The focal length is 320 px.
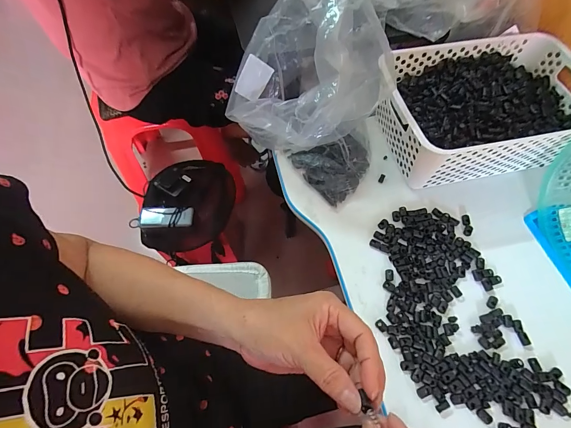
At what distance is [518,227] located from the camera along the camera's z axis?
0.474m

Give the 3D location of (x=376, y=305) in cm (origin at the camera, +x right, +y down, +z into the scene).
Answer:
(12.0, 11.9, 41.7)

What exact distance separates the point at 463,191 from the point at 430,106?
0.474 ft

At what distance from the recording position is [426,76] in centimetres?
53.4

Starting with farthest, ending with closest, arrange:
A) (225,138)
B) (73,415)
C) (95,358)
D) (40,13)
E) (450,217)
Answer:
(225,138), (40,13), (450,217), (95,358), (73,415)

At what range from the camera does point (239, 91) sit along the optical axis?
50.4 cm

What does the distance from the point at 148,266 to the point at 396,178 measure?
1.249 ft

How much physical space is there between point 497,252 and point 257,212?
0.858 meters

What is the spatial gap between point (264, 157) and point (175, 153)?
0.394 metres

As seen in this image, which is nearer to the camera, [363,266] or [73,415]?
[73,415]

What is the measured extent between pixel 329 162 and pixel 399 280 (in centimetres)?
20.0

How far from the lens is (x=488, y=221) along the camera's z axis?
0.476 m

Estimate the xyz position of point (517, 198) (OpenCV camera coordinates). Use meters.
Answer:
(0.370, -0.025, 0.498)

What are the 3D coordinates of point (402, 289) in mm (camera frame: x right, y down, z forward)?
(156, 100, 421)

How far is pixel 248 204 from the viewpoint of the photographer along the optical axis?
3.977 ft

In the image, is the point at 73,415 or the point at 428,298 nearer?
the point at 73,415

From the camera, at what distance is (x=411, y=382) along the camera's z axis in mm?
373

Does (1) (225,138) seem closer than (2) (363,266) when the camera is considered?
No

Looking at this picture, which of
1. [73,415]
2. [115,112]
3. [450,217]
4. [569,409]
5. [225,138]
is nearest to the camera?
[73,415]

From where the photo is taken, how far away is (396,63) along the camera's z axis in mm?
514

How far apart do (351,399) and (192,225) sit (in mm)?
648

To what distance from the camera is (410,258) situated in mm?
440

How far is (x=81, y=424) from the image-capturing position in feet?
0.686
